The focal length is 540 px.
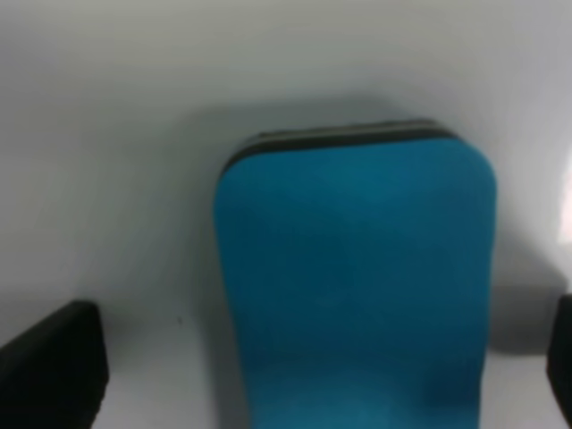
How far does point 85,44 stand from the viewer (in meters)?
0.100

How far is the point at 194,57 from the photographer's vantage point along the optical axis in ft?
0.329

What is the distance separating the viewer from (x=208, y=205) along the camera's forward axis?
4.29 inches

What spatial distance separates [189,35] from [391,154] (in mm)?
42

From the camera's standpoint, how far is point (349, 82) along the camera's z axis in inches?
4.00

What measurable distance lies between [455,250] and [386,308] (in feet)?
0.055

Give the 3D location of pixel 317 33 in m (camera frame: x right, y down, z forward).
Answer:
(0.006, -0.032, 0.099)

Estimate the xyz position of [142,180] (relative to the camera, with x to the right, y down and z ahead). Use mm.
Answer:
(-28, -6, 107)

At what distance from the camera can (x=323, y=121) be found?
0.104 metres

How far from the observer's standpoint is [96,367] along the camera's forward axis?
0.376 ft

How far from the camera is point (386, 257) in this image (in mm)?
99

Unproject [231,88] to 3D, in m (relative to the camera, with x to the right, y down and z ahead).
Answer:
(-0.010, -0.023, 0.102)

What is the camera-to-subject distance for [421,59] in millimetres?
101

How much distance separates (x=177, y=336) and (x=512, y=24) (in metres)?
0.090

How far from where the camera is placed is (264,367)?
107mm

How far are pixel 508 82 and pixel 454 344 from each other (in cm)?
5.0
